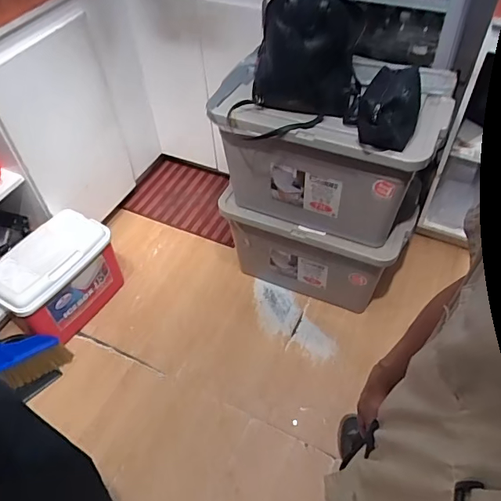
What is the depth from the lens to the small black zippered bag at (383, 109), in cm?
110.6
